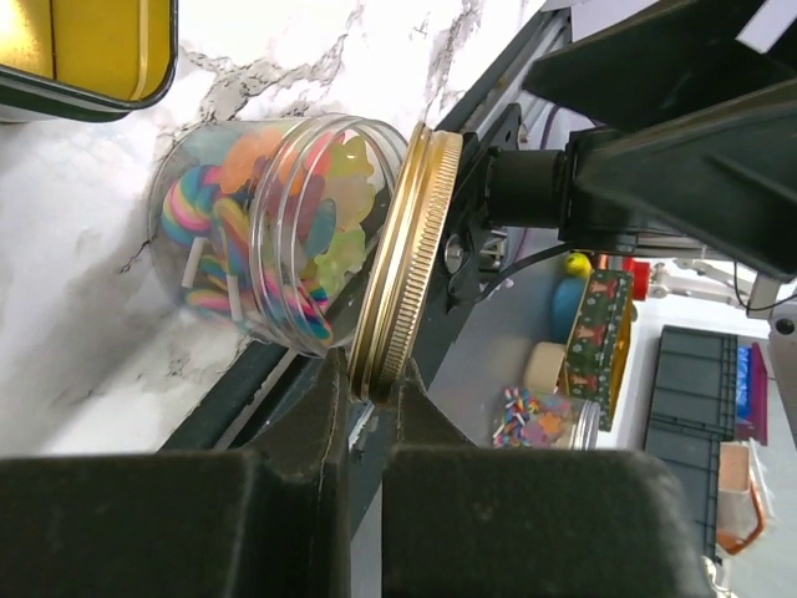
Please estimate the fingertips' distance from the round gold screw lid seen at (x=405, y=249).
approx 44 mm

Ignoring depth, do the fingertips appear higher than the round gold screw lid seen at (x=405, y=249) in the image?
no

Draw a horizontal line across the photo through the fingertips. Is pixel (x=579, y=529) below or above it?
below

